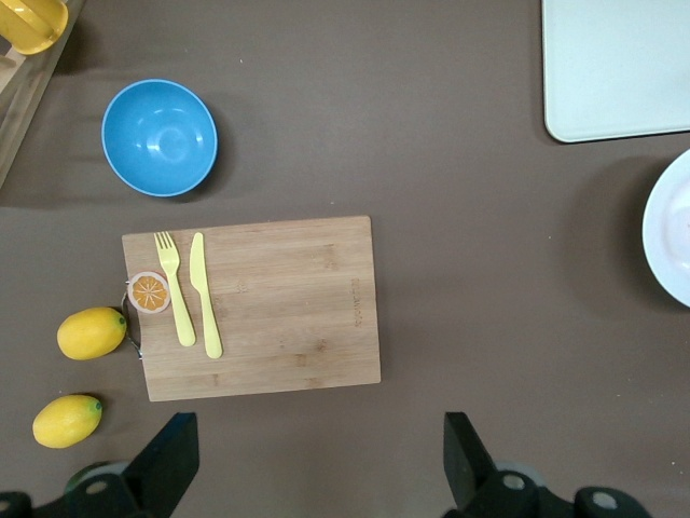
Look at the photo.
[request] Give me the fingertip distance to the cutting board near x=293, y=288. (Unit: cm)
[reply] 41.3
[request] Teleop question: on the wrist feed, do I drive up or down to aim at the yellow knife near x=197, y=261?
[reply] up
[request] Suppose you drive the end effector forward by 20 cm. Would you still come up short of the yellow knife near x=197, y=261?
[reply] yep
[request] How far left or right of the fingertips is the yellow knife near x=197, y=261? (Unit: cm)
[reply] left 19.2
